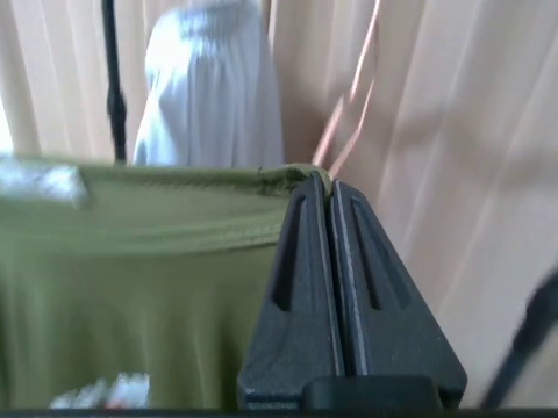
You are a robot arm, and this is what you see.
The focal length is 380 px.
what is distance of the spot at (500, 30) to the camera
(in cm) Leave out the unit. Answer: 50.0
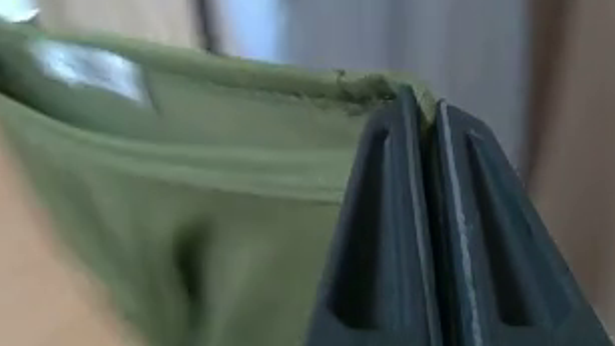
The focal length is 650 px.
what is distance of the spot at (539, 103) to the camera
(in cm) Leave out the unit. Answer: 76.0
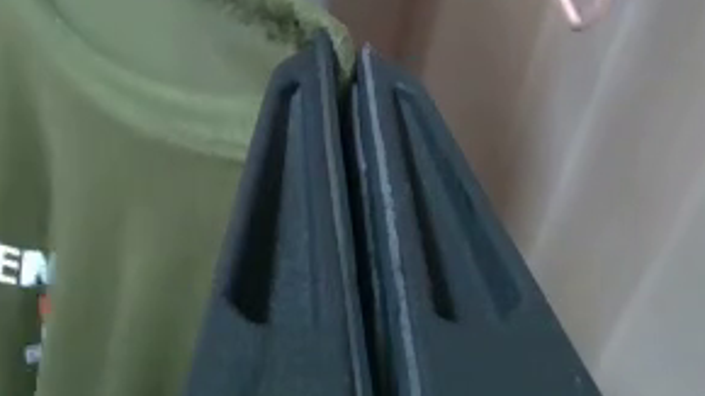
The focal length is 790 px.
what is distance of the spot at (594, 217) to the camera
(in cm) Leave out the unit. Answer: 81.3
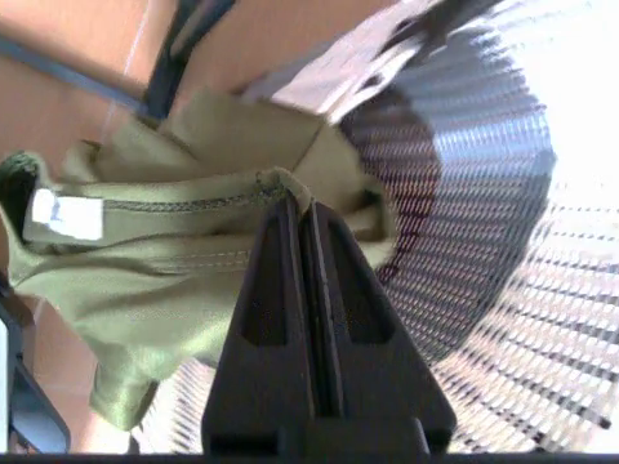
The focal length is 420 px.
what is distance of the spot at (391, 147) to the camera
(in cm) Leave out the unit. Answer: 66.3
